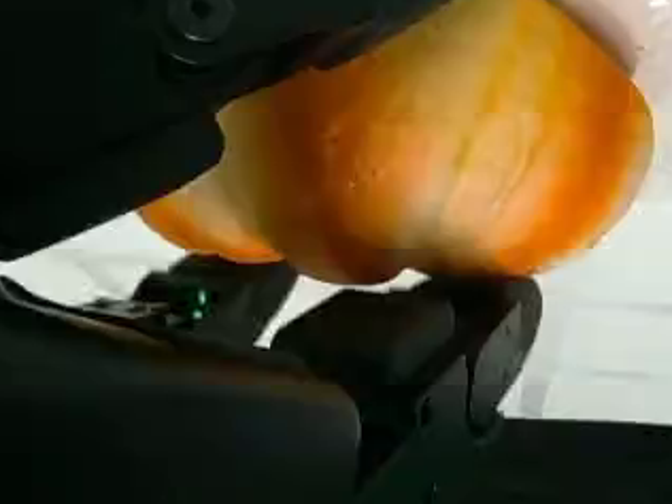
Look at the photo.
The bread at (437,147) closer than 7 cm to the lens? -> no
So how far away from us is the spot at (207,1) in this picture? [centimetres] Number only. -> 7.6
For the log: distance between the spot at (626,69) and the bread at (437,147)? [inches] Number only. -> 2.3
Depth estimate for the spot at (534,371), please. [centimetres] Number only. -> 35.5
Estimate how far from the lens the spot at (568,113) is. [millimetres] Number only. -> 128
